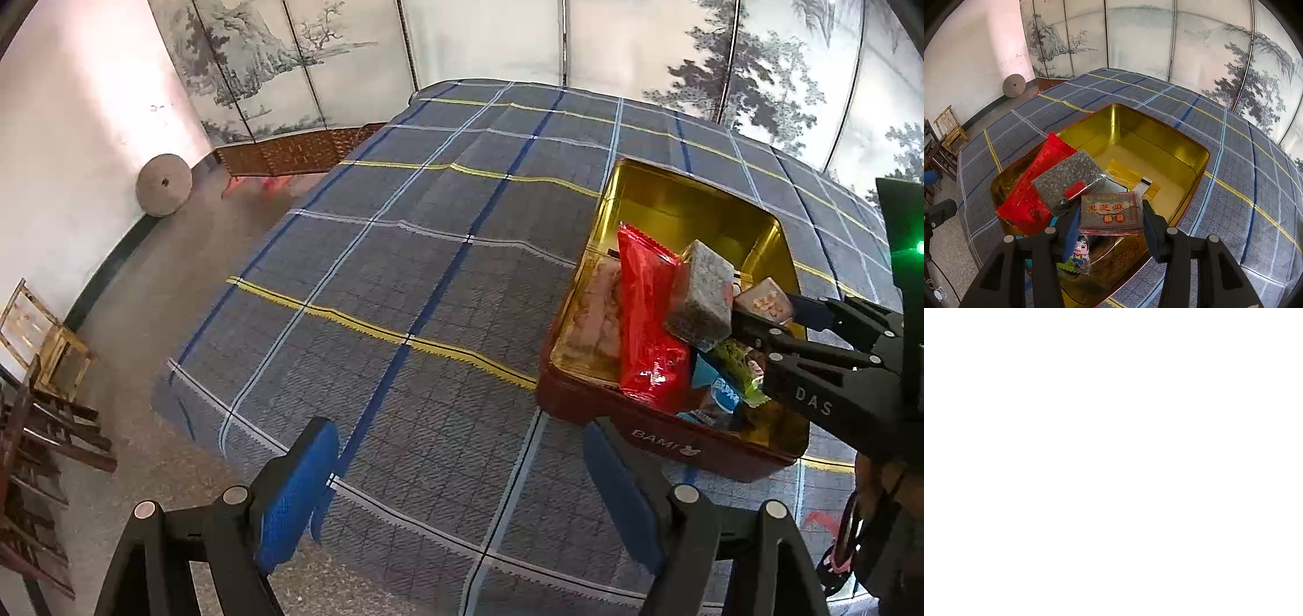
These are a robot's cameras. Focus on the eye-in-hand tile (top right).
**Give the depth of the flat black-sesame packet located at column 1111, row 211 relative to the camera. No need to be exact. Reply in plain English.**
The flat black-sesame packet located at column 1111, row 211 sits about 10 centimeters away.

**Give the depth of the red packet located at column 1023, row 194 relative to the camera. No need to be exact. Reply in plain English.**
The red packet located at column 1023, row 194 sits about 12 centimeters away.

**Give the depth of the yellow sachet located at column 1132, row 175 relative to the camera. No need to be exact. Reply in plain English.**
The yellow sachet located at column 1132, row 175 sits about 17 centimeters away.

**Give the depth of the red label located at column 1075, row 190 relative to the camera. No need to be exact. Reply in plain English.**
The red label located at column 1075, row 190 sits about 11 centimeters away.

**Give the depth of the surface at column 1109, row 112 relative to the camera. No need to be exact. Reply in plain English.**
The surface at column 1109, row 112 sits about 24 centimeters away.

**Give the depth of the surface at column 1013, row 217 relative to the camera. No need to be exact. Reply in plain English.**
The surface at column 1013, row 217 sits about 12 centimeters away.

**What's the camera depth reading for the surface at column 1002, row 113? No need to be exact. Reply in plain English.**
Estimated at 175 centimeters.

